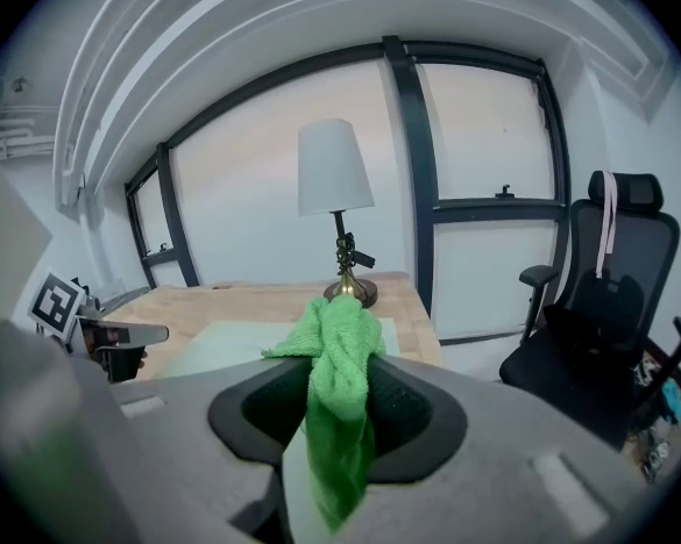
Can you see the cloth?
Yes

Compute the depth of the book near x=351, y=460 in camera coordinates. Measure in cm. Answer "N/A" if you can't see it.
N/A

